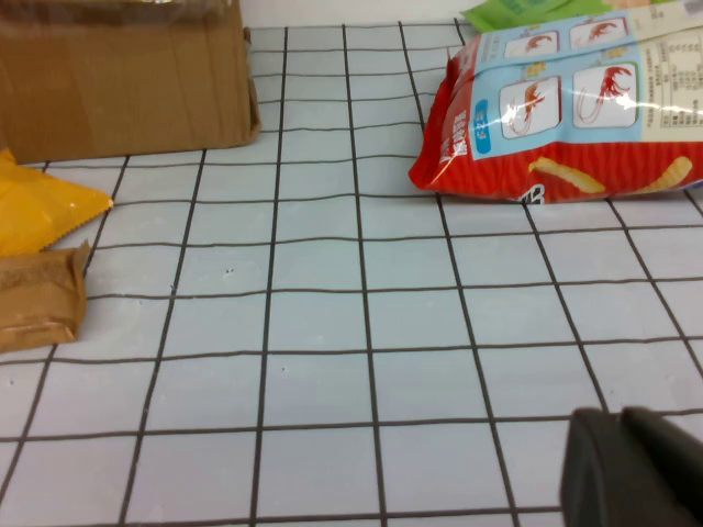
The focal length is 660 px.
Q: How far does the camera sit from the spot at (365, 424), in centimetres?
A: 29.0 centimetres.
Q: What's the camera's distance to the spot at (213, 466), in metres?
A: 0.274 metres.
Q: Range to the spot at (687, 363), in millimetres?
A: 319 millimetres.
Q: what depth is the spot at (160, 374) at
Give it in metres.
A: 0.307 metres.
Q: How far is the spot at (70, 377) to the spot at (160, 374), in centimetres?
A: 4.0 centimetres.
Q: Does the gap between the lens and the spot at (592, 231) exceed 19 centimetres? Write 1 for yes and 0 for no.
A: 1
